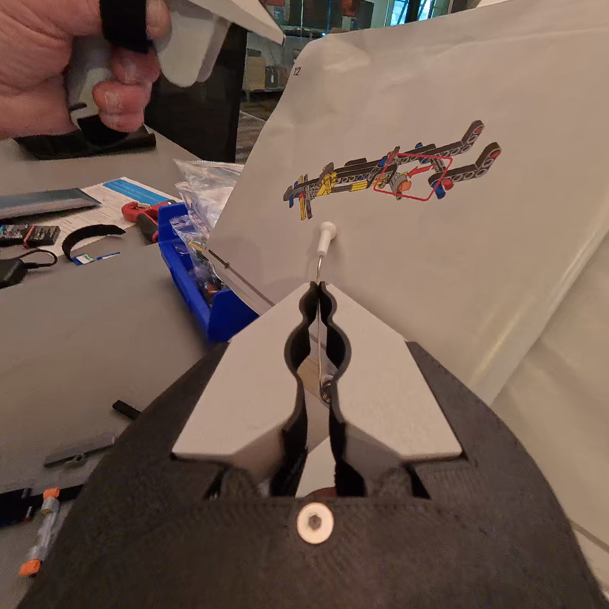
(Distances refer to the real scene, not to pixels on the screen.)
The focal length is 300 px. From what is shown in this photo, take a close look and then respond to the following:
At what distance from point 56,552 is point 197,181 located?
1.248 feet

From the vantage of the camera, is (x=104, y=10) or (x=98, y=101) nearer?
(x=104, y=10)

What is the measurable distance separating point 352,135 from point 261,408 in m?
0.173

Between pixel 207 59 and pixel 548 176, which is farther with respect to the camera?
pixel 207 59

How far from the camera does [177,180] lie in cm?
79.4

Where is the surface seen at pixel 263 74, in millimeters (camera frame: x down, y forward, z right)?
(-3391, 4648, -592)

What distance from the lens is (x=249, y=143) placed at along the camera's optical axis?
3.268 metres

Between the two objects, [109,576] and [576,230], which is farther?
[576,230]

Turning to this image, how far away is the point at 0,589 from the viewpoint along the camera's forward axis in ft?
0.709

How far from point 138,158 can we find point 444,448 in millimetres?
1050

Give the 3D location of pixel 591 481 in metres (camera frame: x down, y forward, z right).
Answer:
(0.065, 0.104, 0.105)

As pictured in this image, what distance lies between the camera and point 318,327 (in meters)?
0.160

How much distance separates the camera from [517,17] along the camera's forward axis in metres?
0.140

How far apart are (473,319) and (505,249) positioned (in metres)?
0.032

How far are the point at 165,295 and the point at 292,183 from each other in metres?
0.319

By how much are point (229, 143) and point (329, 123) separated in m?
0.878

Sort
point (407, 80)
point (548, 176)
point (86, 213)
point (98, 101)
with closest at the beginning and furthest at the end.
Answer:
1. point (548, 176)
2. point (407, 80)
3. point (98, 101)
4. point (86, 213)

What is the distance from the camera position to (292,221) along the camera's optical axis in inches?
7.74

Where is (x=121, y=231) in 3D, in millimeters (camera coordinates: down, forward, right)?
(-132, 576, -333)

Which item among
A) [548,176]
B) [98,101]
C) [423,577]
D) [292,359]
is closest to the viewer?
[423,577]

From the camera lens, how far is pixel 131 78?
8.17 inches

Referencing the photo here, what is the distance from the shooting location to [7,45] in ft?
0.572

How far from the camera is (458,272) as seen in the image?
5.10 inches
